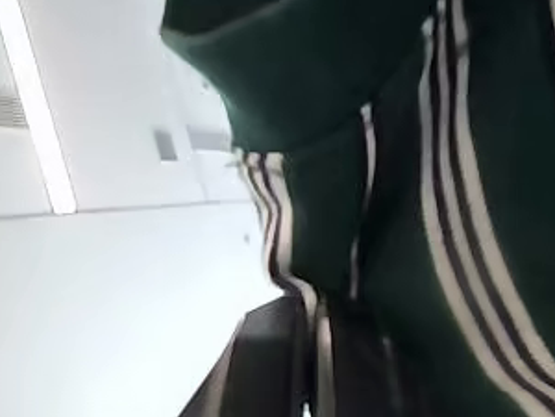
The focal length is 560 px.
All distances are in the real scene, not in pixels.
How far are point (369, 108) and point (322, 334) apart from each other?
3.7cm

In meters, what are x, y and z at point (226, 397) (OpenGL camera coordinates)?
(-0.006, -0.023, -0.067)

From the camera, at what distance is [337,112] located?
0.090 metres

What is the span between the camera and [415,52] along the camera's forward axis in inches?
3.46

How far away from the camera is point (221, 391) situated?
67 mm

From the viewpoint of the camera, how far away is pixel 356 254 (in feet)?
0.305

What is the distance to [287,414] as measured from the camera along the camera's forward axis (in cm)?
6.6

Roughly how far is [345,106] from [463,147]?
1.9 centimetres

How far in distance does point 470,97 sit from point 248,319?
47 millimetres

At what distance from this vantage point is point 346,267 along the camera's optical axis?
0.303ft

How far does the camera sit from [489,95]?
0.083 m

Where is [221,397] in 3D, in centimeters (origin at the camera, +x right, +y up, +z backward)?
(-0.7, -2.3, -6.7)

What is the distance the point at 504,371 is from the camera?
8.5cm

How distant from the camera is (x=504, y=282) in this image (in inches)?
3.34

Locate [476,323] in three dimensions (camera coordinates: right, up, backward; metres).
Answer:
(0.031, -0.018, -0.086)
